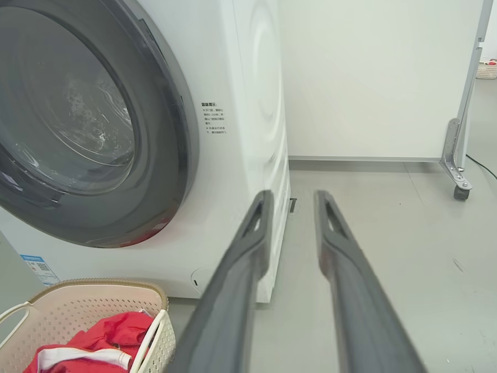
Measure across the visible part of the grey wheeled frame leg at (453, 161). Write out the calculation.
True span ~ 26.9 cm
Opposite edges: (447, 127), (460, 199)
Span in the image = sqrt((460 - 447)**2 + (199 - 127)**2) = 73 px
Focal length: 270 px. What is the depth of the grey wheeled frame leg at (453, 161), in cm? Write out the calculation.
Depth = focal length * true span / span in the image = 270 * 26.9 / 73 = 99.5 cm
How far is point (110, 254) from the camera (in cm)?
58.7
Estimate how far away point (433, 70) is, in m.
0.875
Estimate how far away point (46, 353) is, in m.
0.466
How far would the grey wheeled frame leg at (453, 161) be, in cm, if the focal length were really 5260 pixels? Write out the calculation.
Depth = focal length * true span / span in the image = 5260 * 26.9 / 73 = 1938.3 cm
